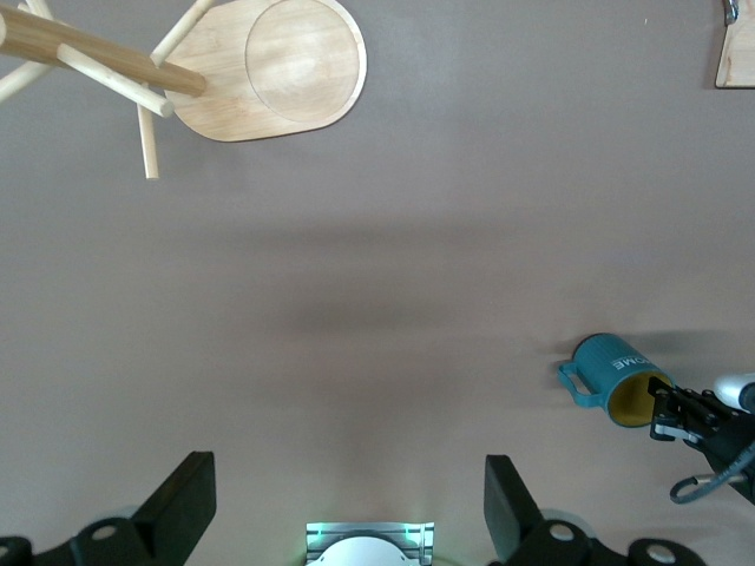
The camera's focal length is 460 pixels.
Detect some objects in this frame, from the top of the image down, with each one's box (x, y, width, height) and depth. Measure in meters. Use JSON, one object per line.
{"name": "wooden board", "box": [166, 0, 201, 142], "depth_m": 0.463}
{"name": "wooden mug tree", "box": [0, 0, 366, 178], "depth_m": 0.463}

